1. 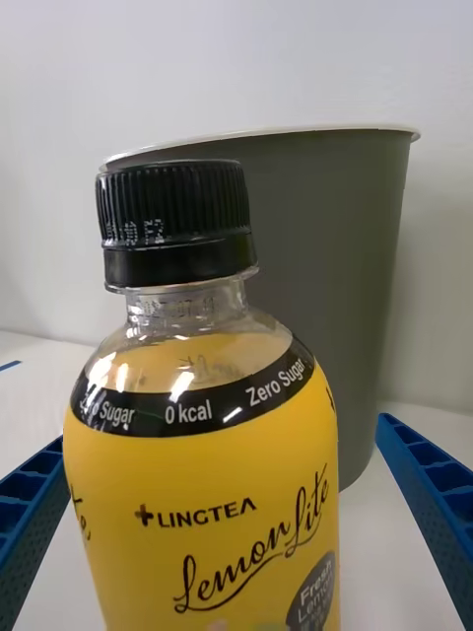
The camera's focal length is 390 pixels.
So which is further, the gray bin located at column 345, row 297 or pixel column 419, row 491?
gray bin located at column 345, row 297
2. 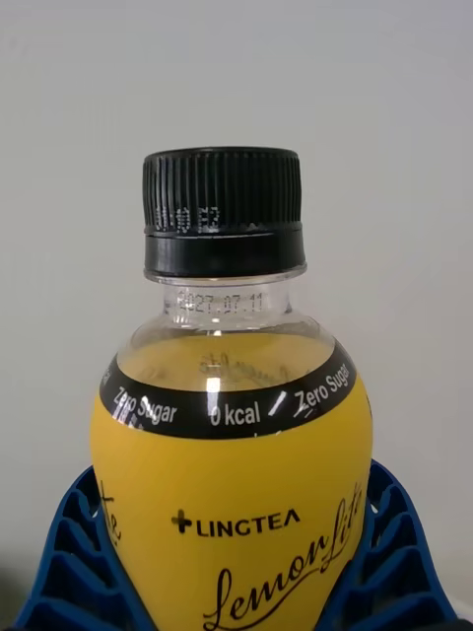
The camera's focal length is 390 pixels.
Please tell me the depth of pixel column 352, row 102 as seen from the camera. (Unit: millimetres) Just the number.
256
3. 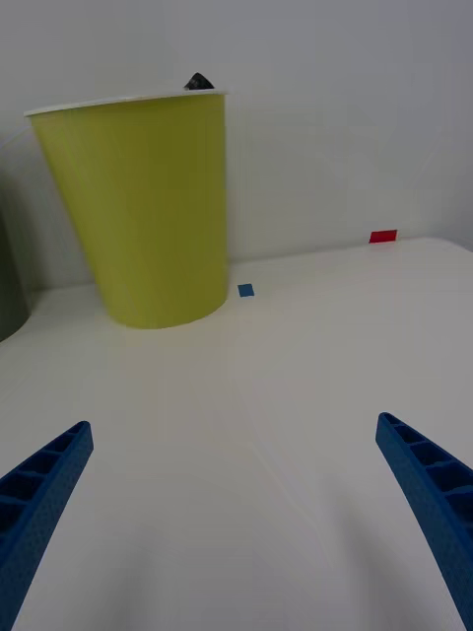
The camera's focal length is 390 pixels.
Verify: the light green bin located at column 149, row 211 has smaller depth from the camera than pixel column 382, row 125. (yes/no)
yes
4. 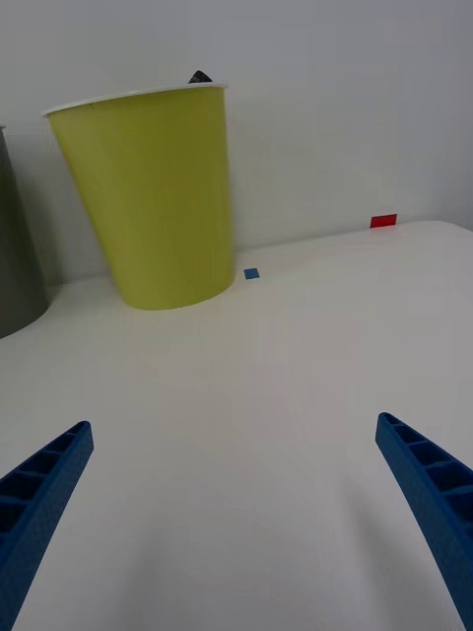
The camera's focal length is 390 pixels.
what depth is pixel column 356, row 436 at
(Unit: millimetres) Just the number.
254
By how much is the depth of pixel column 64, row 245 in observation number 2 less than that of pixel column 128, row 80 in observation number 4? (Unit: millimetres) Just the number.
205
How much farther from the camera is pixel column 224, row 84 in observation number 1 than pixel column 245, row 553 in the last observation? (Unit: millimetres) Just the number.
162
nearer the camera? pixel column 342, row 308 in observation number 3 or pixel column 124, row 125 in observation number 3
pixel column 124, row 125 in observation number 3
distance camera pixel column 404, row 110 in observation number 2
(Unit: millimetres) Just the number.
252
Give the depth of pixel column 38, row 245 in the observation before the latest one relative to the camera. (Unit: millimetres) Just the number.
551
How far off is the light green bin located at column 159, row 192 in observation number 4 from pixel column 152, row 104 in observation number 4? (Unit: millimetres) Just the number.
83
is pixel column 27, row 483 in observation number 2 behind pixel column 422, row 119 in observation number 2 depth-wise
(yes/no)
yes
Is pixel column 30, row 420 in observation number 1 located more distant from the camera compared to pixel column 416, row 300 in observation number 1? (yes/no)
yes
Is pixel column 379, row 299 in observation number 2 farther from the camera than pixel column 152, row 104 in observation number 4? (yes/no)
no
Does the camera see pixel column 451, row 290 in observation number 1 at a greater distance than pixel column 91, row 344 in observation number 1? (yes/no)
no
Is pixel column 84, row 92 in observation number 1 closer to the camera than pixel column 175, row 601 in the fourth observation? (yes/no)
no
